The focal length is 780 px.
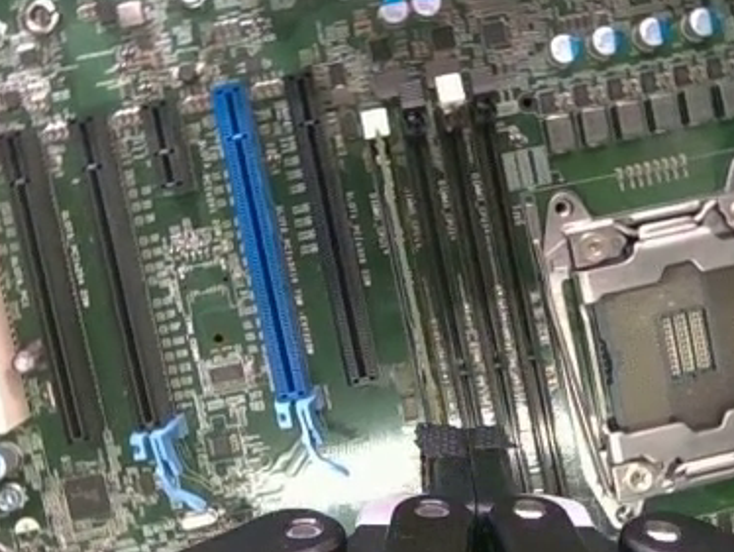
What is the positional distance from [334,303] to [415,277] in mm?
25

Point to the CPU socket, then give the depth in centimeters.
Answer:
[689,342], 22.6 centimeters

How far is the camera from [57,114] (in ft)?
0.748

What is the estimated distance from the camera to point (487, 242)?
22.6cm

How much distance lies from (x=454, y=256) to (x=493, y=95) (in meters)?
0.048

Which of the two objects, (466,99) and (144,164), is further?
(144,164)

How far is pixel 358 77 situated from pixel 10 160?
99 mm

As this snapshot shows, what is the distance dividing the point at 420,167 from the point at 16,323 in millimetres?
126

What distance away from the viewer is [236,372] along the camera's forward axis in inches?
9.23

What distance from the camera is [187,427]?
237 millimetres

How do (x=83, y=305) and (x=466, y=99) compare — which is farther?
(x=83, y=305)

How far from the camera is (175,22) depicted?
22.3 centimetres

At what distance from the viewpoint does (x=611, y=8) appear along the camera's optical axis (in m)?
0.218

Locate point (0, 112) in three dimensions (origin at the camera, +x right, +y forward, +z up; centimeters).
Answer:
(-10.5, 22.8, 4.7)

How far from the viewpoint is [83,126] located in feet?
0.718

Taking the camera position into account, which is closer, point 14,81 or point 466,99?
point 466,99

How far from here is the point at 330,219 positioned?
219 mm

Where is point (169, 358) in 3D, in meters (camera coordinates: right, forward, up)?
(-0.058, 0.236, -0.024)
